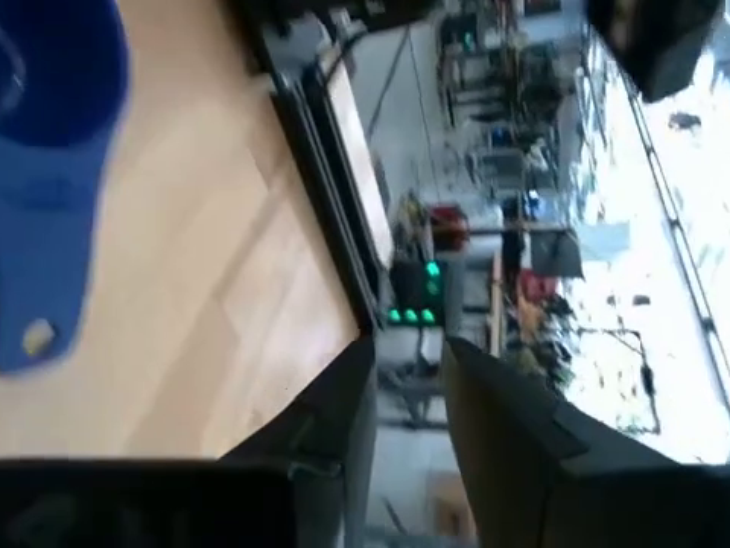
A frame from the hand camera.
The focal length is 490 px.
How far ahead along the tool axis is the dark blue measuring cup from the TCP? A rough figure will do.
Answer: 4 inches.
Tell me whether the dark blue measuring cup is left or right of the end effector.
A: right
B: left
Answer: B
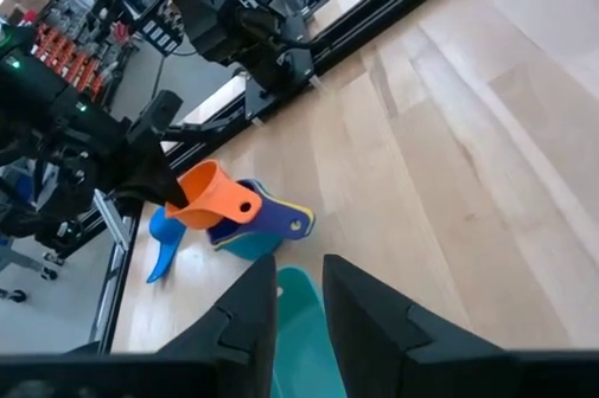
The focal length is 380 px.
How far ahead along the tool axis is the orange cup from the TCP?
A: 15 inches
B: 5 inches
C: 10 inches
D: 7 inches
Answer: C
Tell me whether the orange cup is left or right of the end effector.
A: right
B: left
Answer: B
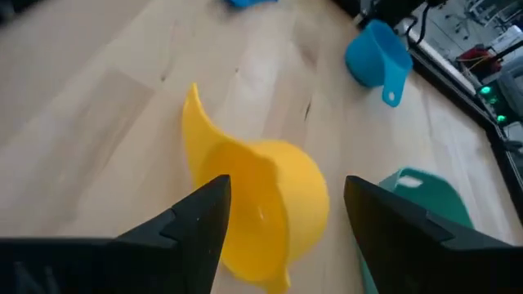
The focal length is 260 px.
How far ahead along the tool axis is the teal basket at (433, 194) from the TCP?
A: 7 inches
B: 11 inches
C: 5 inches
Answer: C
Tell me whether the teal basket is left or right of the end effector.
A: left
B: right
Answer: B
